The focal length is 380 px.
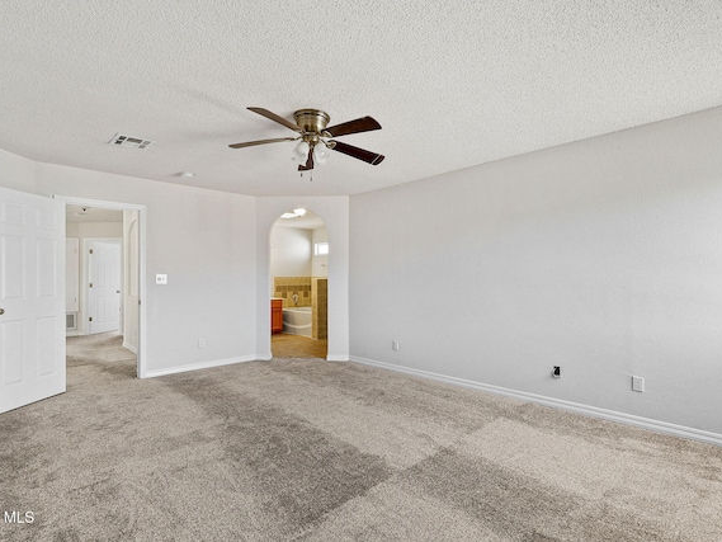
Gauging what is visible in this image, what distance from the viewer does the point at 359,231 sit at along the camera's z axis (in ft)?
17.9

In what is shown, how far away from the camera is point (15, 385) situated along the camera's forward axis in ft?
11.3

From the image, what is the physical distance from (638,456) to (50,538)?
3.44 metres

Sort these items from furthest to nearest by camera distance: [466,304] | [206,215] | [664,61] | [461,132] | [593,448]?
[206,215] → [466,304] → [461,132] → [593,448] → [664,61]

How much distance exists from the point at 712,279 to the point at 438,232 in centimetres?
244

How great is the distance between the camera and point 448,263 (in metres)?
4.46

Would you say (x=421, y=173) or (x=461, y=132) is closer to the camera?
(x=461, y=132)

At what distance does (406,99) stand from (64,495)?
10.4 ft

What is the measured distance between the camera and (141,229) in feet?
15.1

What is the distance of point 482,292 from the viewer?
415cm

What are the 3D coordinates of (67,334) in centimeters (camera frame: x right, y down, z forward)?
(-611, 132, 771)

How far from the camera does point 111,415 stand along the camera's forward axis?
327cm

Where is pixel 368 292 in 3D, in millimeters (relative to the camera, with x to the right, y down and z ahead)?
(101, 307, 5344)

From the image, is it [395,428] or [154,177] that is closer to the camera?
[395,428]

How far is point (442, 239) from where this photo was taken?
4.52 m

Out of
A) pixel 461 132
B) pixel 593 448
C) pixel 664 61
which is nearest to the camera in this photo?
pixel 664 61

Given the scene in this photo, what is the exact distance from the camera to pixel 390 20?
6.02 feet

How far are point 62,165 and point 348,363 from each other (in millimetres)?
4134

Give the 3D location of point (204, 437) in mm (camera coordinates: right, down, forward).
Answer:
(-1184, 1259, 2833)

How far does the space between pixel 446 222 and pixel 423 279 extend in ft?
2.47

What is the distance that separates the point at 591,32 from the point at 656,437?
9.42 ft

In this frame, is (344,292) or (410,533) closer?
(410,533)

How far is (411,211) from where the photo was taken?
4851mm
